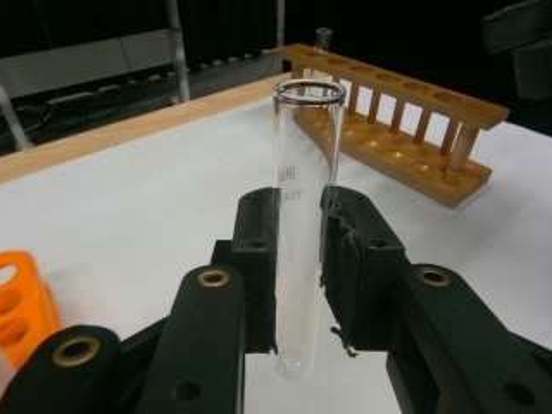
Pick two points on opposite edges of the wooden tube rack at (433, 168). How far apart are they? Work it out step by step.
True size ≈ 8.8 cm
Edges: (368, 164), (396, 75)
Size in the image = √((396 - 368)² + (164 - 75)²) = 93 px
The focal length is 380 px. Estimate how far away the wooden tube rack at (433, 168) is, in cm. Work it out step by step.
Distance from the camera = focal length × true size / size in the image = 380 × 8.8 / 93 = 36.0 cm
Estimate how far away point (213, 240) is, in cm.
30.0
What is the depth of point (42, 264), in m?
0.280
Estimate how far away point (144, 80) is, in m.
2.170
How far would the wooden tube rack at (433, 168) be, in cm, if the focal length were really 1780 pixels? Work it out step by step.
Distance from the camera = focal length × true size / size in the image = 1780 × 8.8 / 93 = 168.4 cm
